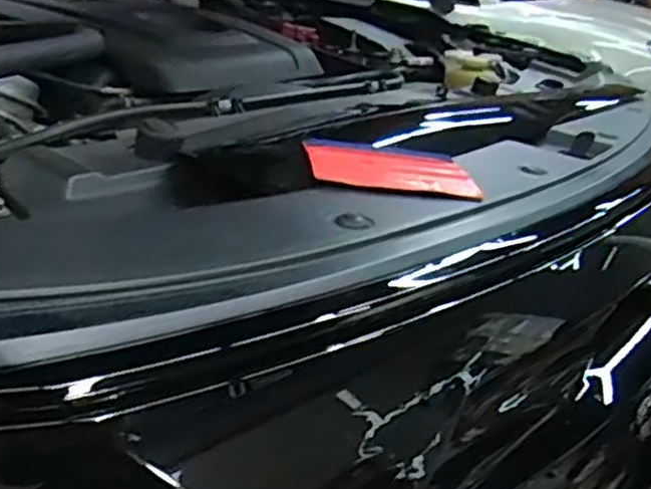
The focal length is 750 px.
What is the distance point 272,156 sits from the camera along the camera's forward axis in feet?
1.477

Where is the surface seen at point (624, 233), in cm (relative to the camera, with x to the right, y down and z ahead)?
(36.0, -1.3, 89.3)

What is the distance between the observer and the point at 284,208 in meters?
0.378

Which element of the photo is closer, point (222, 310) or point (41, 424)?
point (41, 424)

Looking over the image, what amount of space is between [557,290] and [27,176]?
0.792 m

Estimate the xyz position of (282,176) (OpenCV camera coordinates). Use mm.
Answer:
(-24, -39, 428)

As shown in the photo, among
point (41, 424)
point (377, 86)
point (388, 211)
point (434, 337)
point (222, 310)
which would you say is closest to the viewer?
point (41, 424)

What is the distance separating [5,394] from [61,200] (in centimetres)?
19.2

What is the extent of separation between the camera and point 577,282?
1004mm

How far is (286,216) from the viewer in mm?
366

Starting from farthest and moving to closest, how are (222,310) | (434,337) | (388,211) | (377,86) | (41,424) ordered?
(434,337) > (377,86) > (388,211) > (222,310) > (41,424)

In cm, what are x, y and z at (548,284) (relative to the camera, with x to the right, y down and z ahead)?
(31.2, 5.6, 104.2)

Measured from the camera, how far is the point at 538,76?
3.581 ft

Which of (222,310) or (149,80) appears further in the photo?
(149,80)

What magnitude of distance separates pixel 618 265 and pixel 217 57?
0.553 metres

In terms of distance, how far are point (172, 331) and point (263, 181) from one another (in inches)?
6.95

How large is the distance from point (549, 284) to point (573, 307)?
0.045 metres

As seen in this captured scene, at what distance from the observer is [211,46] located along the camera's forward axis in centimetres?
87.3

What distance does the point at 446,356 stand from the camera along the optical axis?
0.926 metres

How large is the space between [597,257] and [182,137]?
64.9 centimetres

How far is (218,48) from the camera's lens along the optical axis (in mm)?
876

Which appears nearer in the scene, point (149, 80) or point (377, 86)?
point (149, 80)

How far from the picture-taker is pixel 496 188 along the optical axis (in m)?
0.516
